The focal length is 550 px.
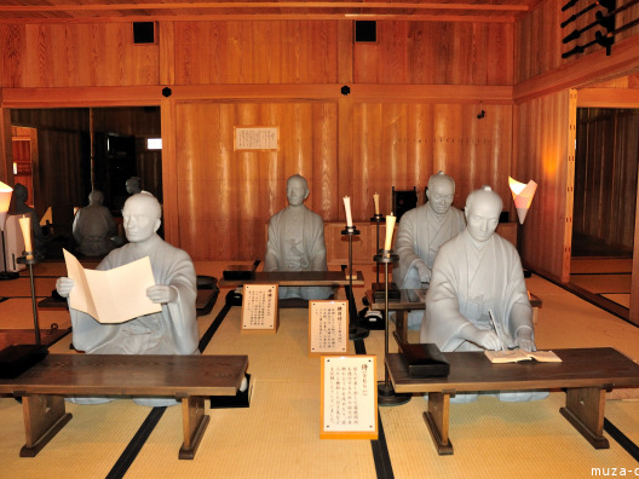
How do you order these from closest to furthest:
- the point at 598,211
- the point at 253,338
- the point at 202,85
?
the point at 253,338 → the point at 202,85 → the point at 598,211

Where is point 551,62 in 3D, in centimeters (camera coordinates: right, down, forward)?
(321, -246, 748)

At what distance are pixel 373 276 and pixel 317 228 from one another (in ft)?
6.51

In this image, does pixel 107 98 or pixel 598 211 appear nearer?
pixel 107 98

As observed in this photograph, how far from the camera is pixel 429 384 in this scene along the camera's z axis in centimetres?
268

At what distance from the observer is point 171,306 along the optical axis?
3541 millimetres

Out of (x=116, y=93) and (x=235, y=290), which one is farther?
(x=116, y=93)

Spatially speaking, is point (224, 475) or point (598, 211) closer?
point (224, 475)

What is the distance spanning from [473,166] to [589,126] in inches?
150

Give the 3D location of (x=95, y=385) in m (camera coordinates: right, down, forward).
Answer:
(-1.12, 0.73, 2.77)

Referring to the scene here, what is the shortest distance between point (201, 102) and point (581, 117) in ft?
25.7

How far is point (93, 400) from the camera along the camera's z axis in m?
3.57

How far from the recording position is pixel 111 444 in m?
3.07

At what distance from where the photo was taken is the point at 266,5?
8.05 meters

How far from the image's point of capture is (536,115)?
26.4 feet

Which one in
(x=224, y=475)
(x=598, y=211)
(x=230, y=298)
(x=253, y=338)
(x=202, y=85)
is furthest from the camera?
(x=598, y=211)

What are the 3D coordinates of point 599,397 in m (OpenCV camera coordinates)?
(1.53, 0.86, 2.94)

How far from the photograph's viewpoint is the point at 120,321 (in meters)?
3.24

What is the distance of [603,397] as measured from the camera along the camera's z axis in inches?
115

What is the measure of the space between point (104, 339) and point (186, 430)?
1.03m

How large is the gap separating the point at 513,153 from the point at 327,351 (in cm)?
617

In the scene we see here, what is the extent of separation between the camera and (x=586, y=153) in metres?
11.3

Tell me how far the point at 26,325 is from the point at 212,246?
13.6 ft
